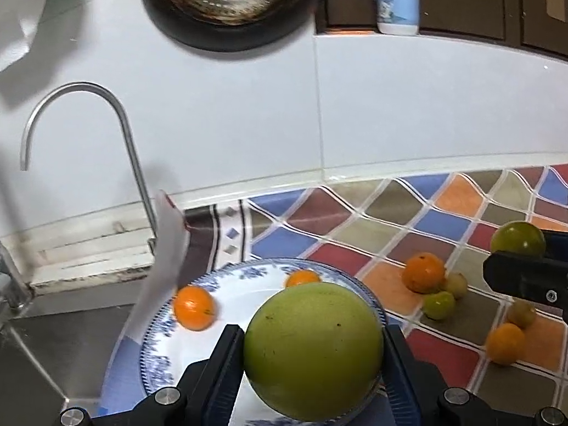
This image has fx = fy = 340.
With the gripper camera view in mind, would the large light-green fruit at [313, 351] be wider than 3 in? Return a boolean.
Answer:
false
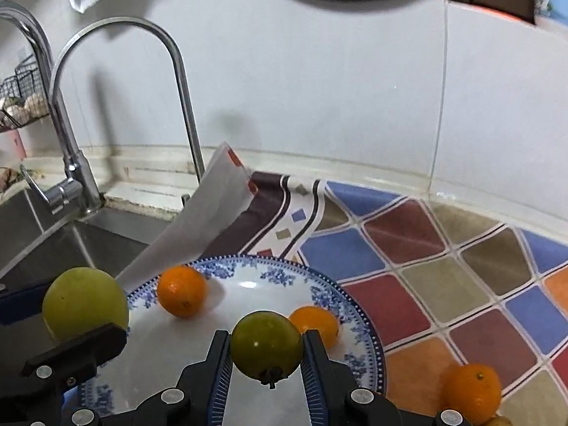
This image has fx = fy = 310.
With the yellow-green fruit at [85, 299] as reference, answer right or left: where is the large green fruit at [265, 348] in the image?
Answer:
right
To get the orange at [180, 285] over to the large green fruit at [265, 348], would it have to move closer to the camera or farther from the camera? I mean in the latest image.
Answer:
closer
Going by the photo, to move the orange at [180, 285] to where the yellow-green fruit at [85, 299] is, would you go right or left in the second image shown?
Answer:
left
